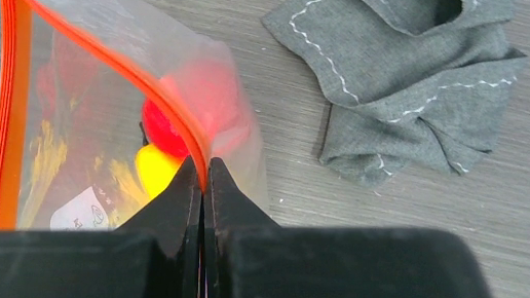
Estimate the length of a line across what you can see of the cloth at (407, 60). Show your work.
Physical span ≈ 23.5 cm
Endpoints: (285, 3), (505, 107)
Span in pixels = √((505 − 285)² + (107 − 3)²) = 243 px
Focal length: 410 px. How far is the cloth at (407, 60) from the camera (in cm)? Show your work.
Distance from the camera = focal length × physical span / span in pixels = 410 × 23.5 / 243 = 39.7 cm
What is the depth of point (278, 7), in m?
0.418
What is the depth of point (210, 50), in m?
0.408
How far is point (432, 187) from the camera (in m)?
0.401
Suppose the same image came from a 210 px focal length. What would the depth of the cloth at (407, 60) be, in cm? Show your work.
Distance from the camera = focal length × physical span / span in pixels = 210 × 23.5 / 243 = 20.3 cm
